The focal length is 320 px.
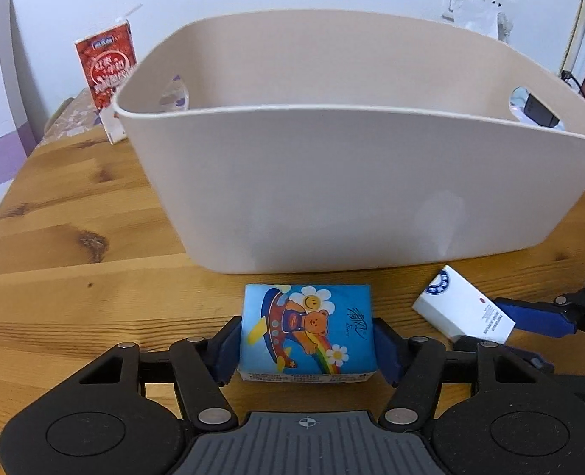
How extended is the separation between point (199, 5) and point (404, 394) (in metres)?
0.551

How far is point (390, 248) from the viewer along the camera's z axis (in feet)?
0.519

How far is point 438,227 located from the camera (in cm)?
14.6

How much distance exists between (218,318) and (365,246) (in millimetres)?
91

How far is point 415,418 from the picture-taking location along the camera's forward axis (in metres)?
0.057

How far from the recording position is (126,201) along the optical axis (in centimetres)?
23.8

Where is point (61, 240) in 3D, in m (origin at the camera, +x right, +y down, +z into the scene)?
(-0.194, 0.001, 0.213)

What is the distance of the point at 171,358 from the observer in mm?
88

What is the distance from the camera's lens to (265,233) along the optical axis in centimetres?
14.5

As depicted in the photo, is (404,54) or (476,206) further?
(404,54)

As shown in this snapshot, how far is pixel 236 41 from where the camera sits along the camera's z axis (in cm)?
23.1

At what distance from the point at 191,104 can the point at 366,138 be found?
0.174 metres

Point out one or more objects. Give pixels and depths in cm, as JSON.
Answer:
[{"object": "bin", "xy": [352, 191], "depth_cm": 12.2}, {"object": "table", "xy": [76, 234], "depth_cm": 21.7}]

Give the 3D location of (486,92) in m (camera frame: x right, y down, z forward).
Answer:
(0.192, -0.149, 0.250)

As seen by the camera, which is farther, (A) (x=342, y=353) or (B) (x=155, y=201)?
(B) (x=155, y=201)

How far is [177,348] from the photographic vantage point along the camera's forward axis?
93mm

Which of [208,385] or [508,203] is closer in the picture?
[208,385]

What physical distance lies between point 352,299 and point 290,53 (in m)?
0.222
